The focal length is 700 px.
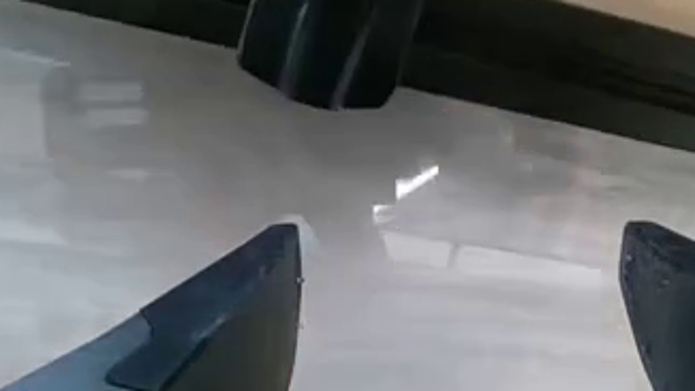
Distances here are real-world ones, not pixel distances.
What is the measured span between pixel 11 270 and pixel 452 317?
0.09m

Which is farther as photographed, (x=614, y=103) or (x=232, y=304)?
(x=614, y=103)

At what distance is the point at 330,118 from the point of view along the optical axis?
13.1cm

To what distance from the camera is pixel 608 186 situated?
0.457ft

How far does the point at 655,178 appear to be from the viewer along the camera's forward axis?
139 mm

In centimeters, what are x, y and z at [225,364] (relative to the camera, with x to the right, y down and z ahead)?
(-1.2, 1.7, 7.4)

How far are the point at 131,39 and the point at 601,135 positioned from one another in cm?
9.2

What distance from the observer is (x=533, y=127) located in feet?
0.44

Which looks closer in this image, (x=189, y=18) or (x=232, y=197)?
(x=189, y=18)

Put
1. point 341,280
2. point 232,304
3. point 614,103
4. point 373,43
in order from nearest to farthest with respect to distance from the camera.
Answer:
point 232,304
point 373,43
point 614,103
point 341,280

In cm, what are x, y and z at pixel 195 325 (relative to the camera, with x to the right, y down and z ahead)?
(-1.5, 1.3, 7.3)

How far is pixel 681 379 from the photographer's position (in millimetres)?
86

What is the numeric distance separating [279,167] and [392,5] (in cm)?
4.6

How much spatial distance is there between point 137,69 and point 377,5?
52 millimetres

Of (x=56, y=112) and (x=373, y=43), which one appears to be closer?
(x=373, y=43)

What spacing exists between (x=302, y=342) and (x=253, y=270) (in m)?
0.06

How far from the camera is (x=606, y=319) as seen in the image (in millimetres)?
148

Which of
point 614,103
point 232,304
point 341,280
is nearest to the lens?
point 232,304

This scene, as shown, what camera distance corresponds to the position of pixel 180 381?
6.4 cm

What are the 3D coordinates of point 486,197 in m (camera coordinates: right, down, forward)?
(0.028, 0.000, 0.138)

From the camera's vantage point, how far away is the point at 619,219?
0.464 ft

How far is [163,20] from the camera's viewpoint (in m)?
0.11

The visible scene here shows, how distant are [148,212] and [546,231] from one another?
0.08m
